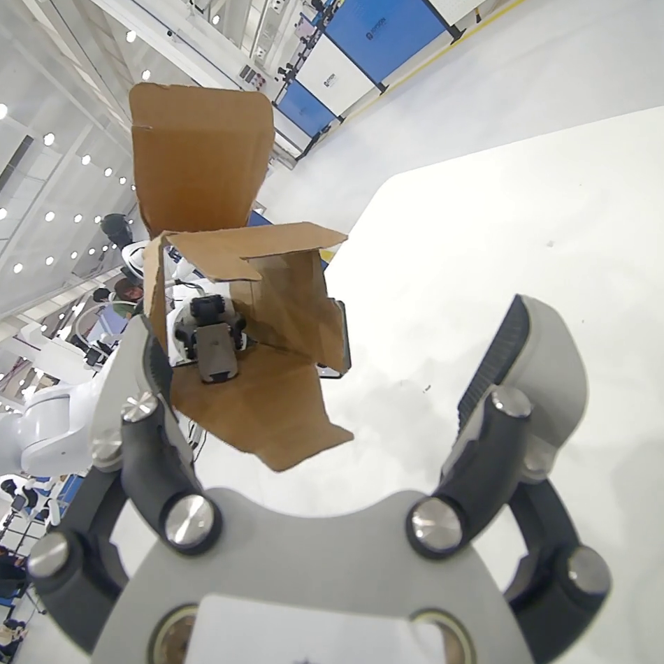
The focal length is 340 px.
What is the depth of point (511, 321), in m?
0.093
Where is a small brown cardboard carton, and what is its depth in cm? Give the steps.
Pixel: (213, 138)
Edge pixels: (231, 92), (258, 456)
Size in the image = sqrt((258 - 231)**2 + (456 - 92)**2) = 365 px
Actual size ~ 18.3 cm
Depth = focal length * actual size / size in the image = 340 * 18.3 / 365 = 17.0 cm
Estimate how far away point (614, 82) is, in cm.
128.6
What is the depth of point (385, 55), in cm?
376.7
